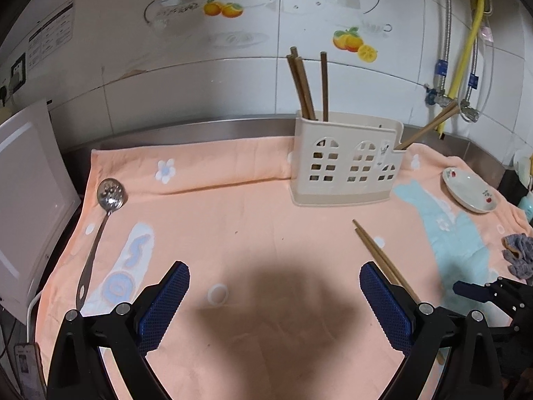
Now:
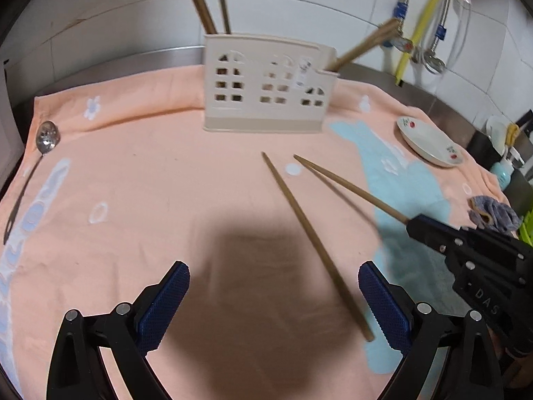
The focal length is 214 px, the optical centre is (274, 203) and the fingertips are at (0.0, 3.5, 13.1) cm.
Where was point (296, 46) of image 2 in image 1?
[379, 132]
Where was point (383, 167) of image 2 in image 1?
[439, 226]
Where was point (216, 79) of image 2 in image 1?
[312, 162]
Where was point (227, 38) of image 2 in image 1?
[324, 125]
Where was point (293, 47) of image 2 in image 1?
[376, 132]
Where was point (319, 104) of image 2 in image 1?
[390, 177]
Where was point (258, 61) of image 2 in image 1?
[349, 147]
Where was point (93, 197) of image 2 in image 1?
[202, 277]
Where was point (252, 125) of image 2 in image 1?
[338, 200]
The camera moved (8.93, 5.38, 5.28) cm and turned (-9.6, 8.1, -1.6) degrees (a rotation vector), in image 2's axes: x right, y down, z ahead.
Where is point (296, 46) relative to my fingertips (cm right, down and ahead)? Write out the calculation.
In image 1: (379, 132)
Lens distortion: too large to triangulate
Estimated depth ≈ 21.4 cm
Right of the camera ≈ 2.8 cm
Down from the camera ≈ -19.7 cm
Offset = (right, down, depth) − fingertips = (2.8, -19.7, 21.4) − (0.0, 3.5, 13.1) = (2.8, -23.2, 8.3) cm
Between the fingers? no
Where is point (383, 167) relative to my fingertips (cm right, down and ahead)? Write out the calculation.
In image 1: (439, 226)
Lens distortion: too large to triangulate
Estimated depth ≈ 30.4 cm
Right of the camera ≈ 17.4 cm
Down from the camera ≈ -5.8 cm
Offset = (right, down, depth) − fingertips = (17.4, -5.8, 30.4) − (0.0, 3.5, 13.1) = (17.4, -9.3, 17.3) cm
Between the fingers? no
